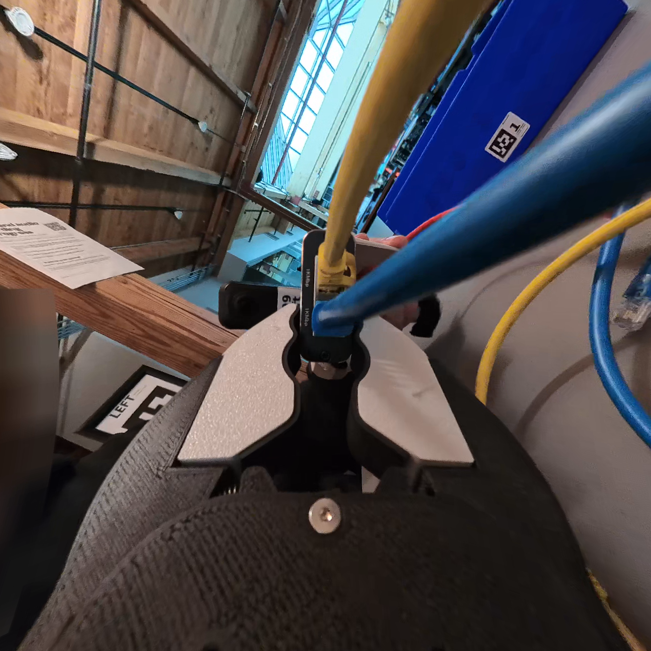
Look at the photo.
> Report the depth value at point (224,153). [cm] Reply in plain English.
The depth of point (224,153) is 481.7 cm.
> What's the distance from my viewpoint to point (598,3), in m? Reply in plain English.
Point (598,3) sits 0.261 m from the camera.
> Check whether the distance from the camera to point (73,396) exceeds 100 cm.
Yes.
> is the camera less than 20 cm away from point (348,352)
Yes.
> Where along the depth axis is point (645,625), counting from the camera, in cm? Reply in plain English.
Point (645,625) appears at a camera distance of 8.3 cm.
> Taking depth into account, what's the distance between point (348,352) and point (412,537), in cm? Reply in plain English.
In the real scene, point (348,352) and point (412,537) are separated by 7.2 cm, point to point.
